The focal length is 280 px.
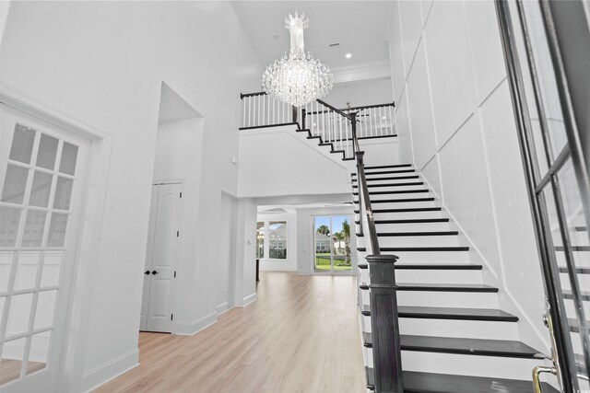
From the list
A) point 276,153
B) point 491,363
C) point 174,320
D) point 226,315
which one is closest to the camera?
point 491,363

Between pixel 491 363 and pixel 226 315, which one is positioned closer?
pixel 491 363

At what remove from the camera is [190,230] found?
4.37 m

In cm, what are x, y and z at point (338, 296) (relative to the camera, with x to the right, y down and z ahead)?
(108, 249, 696)

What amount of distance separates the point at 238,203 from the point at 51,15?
461 cm

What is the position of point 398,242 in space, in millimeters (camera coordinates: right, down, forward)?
(1238, 550, 3354)

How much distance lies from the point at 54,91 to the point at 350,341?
406 cm

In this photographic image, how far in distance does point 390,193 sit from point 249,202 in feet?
11.3

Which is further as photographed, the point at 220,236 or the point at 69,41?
the point at 220,236

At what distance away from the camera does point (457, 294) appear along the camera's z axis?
8.25ft

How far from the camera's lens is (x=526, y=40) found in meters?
0.73

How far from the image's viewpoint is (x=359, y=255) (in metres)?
3.28

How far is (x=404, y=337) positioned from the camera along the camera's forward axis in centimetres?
225

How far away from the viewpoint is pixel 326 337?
3848 millimetres

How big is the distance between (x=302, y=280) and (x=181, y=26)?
870 cm

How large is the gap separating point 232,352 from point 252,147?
4.28 meters

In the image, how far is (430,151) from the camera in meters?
4.29

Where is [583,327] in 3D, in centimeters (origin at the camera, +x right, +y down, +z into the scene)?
(63, 29, 61)

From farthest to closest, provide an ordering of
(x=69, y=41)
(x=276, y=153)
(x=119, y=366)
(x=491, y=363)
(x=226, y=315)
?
(x=276, y=153) → (x=226, y=315) → (x=119, y=366) → (x=69, y=41) → (x=491, y=363)

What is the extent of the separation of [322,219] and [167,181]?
888 centimetres

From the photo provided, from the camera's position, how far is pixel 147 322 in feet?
14.3

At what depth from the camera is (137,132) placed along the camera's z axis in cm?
320
